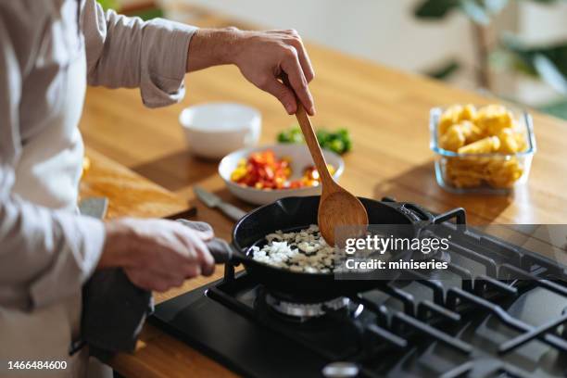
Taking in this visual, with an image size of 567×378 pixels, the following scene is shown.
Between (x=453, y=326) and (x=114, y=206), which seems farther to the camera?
(x=114, y=206)

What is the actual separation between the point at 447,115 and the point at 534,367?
74 centimetres

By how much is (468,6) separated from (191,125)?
2.01 m

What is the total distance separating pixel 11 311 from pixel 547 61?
2795 mm

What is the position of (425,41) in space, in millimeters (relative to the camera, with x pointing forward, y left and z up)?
(4344, -738, 767)

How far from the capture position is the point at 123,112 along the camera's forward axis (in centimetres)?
222

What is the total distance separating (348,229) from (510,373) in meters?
0.37

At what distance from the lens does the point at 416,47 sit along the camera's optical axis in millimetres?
4328

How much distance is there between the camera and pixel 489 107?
5.70ft

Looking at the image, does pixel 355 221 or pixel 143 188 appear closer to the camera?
pixel 355 221

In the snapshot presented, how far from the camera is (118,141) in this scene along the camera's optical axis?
80.7 inches

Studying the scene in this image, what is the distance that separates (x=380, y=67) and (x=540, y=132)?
23.9 inches

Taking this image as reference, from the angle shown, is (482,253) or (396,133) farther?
(396,133)

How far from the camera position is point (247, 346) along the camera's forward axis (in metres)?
1.18

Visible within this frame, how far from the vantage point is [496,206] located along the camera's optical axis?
164cm

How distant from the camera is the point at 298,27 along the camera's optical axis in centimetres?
394

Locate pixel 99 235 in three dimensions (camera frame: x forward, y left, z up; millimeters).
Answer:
(1053, 231, -59)

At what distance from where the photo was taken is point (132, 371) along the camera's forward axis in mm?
1207

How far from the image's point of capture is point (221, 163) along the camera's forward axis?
5.78 feet

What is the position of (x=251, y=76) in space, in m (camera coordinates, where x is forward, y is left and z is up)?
(1.46, 0.06, 0.20)

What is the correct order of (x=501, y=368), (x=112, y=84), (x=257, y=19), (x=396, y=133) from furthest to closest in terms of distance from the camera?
(x=257, y=19)
(x=396, y=133)
(x=112, y=84)
(x=501, y=368)

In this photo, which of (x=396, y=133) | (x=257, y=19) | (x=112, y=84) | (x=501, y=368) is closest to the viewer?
(x=501, y=368)

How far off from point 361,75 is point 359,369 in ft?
4.62
